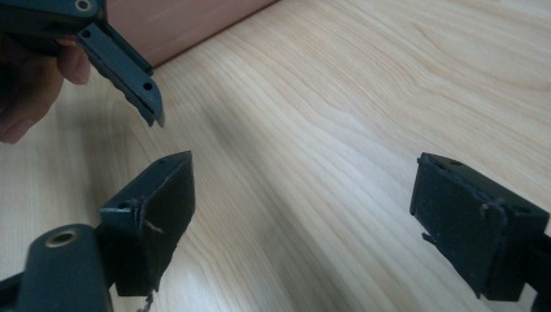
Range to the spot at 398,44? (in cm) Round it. ~20 cm
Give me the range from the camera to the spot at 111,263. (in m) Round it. ~0.07 m
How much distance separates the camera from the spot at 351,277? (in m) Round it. ~0.13 m
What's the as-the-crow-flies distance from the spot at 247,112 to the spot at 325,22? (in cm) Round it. ~11 cm
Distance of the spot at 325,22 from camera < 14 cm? No
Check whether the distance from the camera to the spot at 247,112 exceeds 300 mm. No
